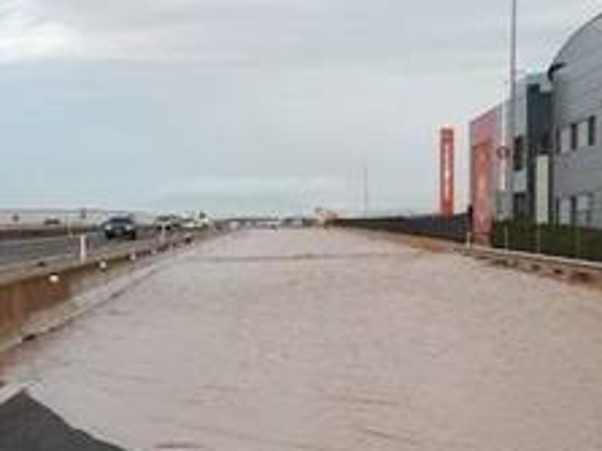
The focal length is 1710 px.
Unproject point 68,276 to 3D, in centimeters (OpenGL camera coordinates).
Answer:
(-417, -94, -3124)

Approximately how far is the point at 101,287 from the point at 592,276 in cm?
1224

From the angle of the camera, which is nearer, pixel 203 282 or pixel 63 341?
pixel 63 341

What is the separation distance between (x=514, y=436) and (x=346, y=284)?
28353 mm

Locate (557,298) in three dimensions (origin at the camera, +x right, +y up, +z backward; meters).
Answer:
(5.19, -1.47, -34.37)

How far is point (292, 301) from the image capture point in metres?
33.9

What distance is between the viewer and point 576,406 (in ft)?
49.6

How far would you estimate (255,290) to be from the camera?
1517 inches

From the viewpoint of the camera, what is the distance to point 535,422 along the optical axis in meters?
13.9

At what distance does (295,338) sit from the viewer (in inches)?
929

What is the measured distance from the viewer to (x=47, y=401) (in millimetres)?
15662

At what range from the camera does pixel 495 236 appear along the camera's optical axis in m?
68.7

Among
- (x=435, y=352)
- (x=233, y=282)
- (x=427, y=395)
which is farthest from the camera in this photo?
(x=233, y=282)

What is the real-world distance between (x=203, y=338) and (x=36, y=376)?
5.74 m

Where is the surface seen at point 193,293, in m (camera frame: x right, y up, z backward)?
(-2.35, -1.48, -37.52)

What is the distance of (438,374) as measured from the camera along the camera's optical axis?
1820 centimetres

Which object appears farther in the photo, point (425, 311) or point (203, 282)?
point (203, 282)

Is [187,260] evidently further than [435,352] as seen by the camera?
Yes

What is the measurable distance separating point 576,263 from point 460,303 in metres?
11.7

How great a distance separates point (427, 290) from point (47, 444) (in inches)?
1013

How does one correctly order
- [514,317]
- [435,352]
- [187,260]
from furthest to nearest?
[187,260] → [514,317] → [435,352]

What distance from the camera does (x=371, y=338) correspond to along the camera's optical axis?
925 inches

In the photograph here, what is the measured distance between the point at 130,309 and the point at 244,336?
729cm
